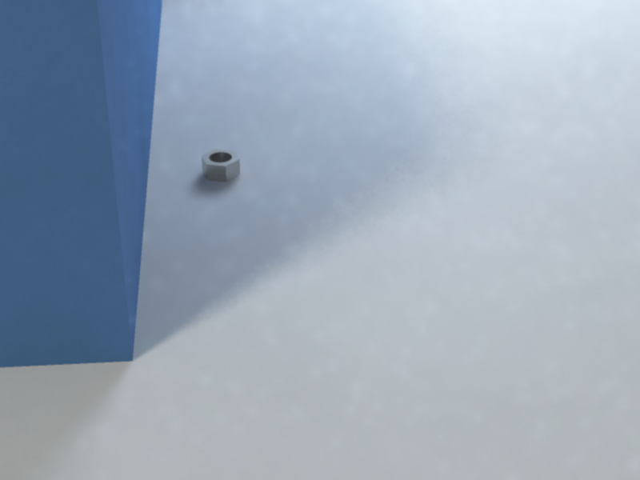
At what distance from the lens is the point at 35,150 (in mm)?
320

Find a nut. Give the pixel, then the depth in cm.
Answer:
[221, 165], 45.0 cm

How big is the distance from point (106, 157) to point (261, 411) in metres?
0.082

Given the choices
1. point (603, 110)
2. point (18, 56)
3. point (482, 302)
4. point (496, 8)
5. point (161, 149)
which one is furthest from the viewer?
point (496, 8)

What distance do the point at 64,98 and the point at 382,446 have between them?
125mm

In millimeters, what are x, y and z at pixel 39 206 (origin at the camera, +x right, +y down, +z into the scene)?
(-76, -9, 329)

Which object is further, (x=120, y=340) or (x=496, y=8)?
(x=496, y=8)

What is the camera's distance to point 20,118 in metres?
0.315

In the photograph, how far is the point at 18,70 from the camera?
1.012 ft

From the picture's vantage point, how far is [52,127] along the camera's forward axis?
317 millimetres

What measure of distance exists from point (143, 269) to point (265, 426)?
91 millimetres

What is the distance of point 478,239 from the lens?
41.8 cm

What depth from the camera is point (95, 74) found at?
0.311m

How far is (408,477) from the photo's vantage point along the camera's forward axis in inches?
12.45

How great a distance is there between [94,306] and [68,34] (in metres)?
0.083

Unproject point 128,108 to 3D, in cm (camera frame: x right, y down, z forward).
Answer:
(-6.0, -4.1, 38.1)

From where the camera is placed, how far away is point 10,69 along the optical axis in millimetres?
308

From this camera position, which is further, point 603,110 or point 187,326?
point 603,110
